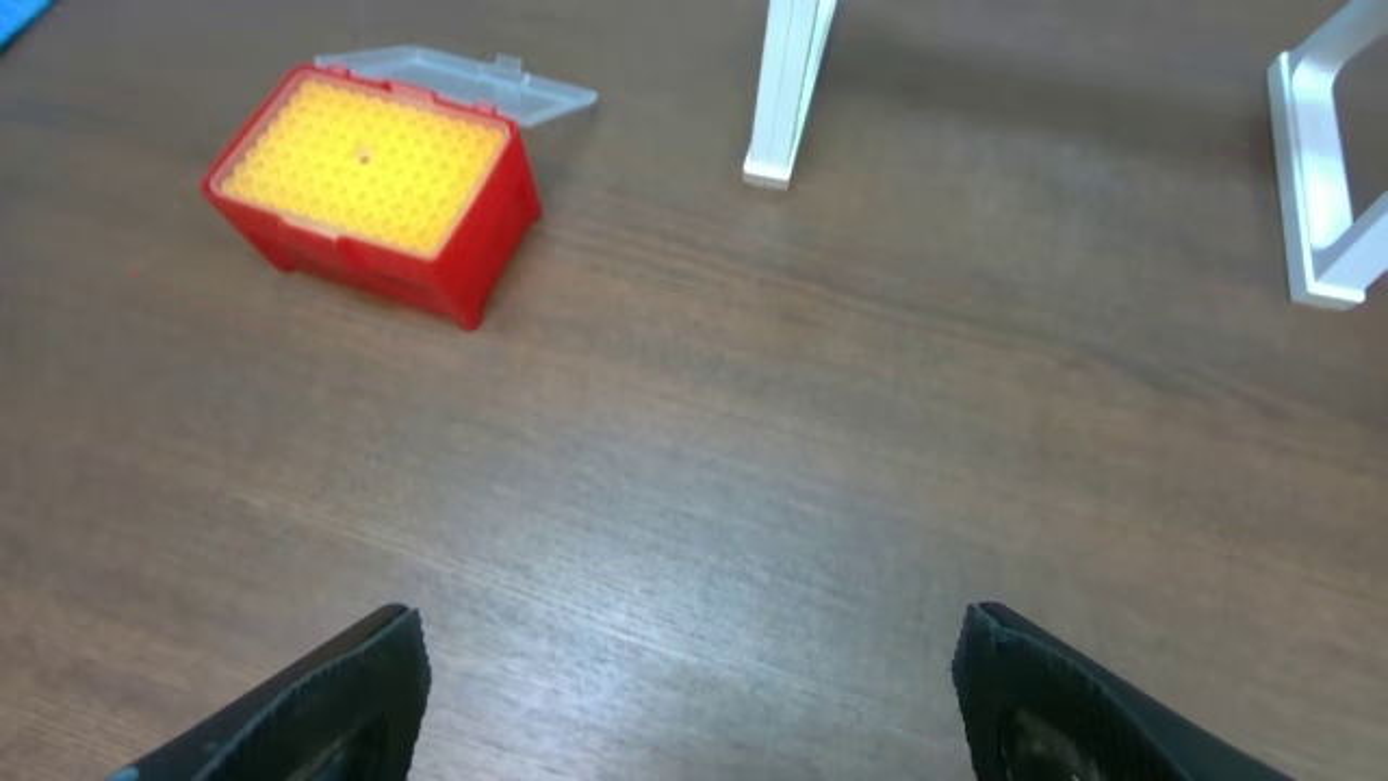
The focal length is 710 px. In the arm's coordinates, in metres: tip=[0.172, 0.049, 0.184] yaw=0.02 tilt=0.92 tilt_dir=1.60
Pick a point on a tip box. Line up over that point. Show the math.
Tip box: at (382, 194)
Where the gripper would land: (702, 691)
Gap right in the picture: about -0.143 m
Gap up in the picture: about 0.198 m
Picture right, in the arm's axes = (cos(yaw), sin(yaw)) = (cos(0.02), sin(0.02)) = (1.000, 0.020)
Picture up, in the arm's axes = (-sin(yaw), cos(yaw)) = (-0.020, 1.000)
Move = gap right * picture right + gap up * picture up = -0.143 * (1.000, 0.020) + 0.198 * (-0.020, 1.000) = (-0.147, 0.195) m
Target = tip + move = (0.172, 0.049) + (-0.147, 0.195) = (0.025, 0.244) m
Distance to move = sqrt((-0.147)^2 + 0.195^2) = 0.244 m
Already lined up (within 0.02 m)? 0.244 >= 0.02, so no
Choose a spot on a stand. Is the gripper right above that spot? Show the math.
Stand: at (792, 98)
Where the gripper would land: (702, 691)
Gap right in the picture: about 0.040 m
Gap up in the picture: about 0.262 m
Picture right, in the arm's axes = (cos(yaw), sin(yaw)) = (cos(0.02), sin(0.02)) = (1.000, 0.020)
Picture up, in the arm's axes = (-sin(yaw), cos(yaw)) = (-0.020, 1.000)
Move = gap right * picture right + gap up * picture up = 0.040 * (1.000, 0.020) + 0.262 * (-0.020, 1.000) = (0.035, 0.263) m
Target = tip + move = (0.172, 0.049) + (0.035, 0.263) = (0.207, 0.312) m
Distance to move = sqrt(0.035^2 + 0.263^2) = 0.265 m
Lined up (within 0.02 m)? 0.265 >= 0.02, so no
